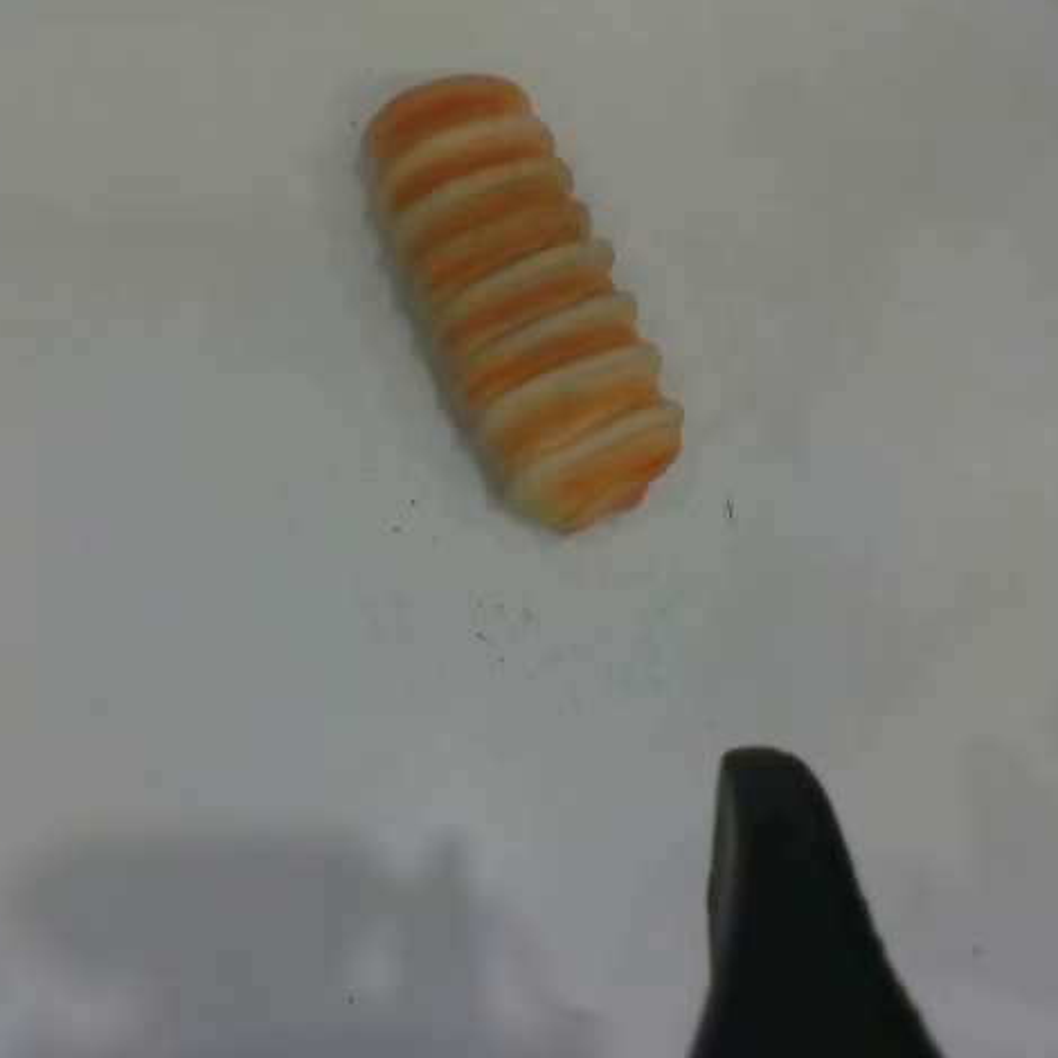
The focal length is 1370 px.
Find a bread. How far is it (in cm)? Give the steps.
Position in the image: (530, 327)
Edges: (427, 85), (613, 512)
Span in the image = sqrt((613 - 427)^2 + (512 - 85)^2) = 466 px
Actual span ≈ 14.5 cm
Depth = focal length * actual span / span in the image = 1370 * 14.5 / 466 = 42.6 cm
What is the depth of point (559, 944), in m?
0.406
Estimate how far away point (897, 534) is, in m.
0.453
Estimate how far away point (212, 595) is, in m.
0.414
